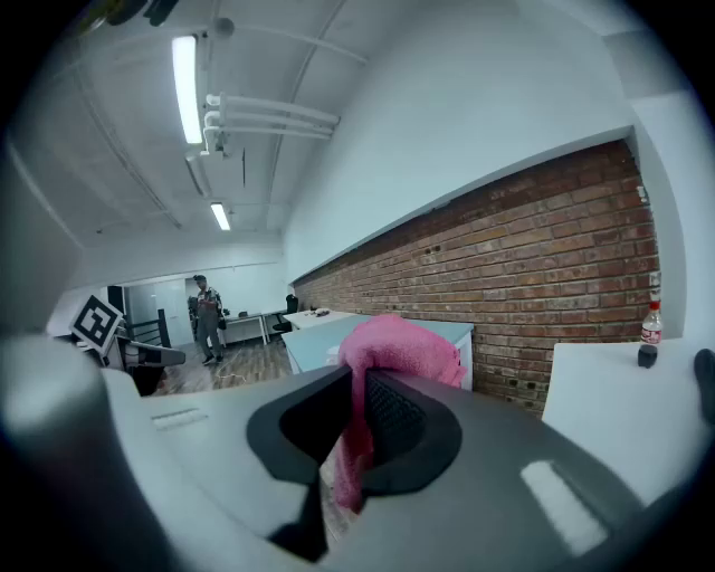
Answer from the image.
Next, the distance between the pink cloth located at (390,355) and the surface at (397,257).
1147 millimetres
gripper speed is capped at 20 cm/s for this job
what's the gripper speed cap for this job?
the gripper speed is capped at 20 cm/s.
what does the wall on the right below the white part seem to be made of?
reddish-brown bricks
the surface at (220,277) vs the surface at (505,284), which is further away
The surface at (220,277)
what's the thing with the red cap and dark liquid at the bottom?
it's a bottle, standing on the white surface at the right.
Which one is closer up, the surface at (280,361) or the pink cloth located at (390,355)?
The pink cloth located at (390,355)
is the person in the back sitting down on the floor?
no, the person in the back is standing up.
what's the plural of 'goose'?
geese
